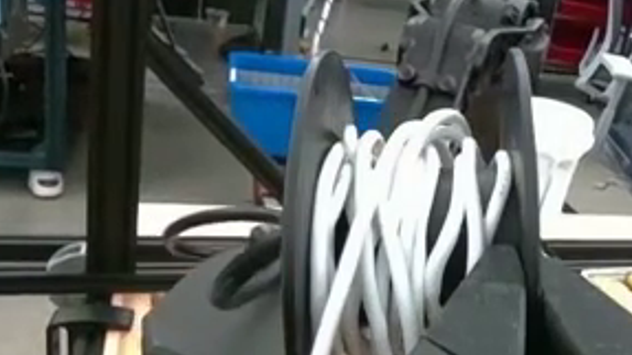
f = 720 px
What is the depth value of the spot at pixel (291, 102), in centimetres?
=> Approximately 208.4 cm.
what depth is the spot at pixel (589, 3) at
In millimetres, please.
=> About 4470 mm.
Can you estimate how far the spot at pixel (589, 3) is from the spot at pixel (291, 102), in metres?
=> roughly 3.175 m
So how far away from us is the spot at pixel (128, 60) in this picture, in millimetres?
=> I'd estimate 593 mm.
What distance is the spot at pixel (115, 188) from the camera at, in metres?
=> It's 0.632 m away.
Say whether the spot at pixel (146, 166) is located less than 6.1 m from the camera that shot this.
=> Yep
